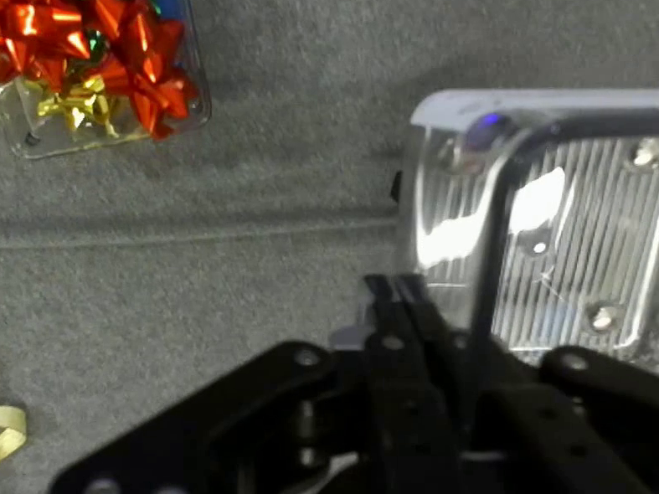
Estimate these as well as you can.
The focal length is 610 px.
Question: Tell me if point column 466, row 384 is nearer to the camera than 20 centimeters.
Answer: yes

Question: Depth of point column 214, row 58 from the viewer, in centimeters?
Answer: 36.7 centimeters

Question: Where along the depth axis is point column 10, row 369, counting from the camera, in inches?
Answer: 16.6 inches

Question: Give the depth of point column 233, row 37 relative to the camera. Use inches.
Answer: 14.4 inches

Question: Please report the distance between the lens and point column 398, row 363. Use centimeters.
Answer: 12.0 centimeters

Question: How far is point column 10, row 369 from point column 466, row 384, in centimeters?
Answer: 39.8 centimeters

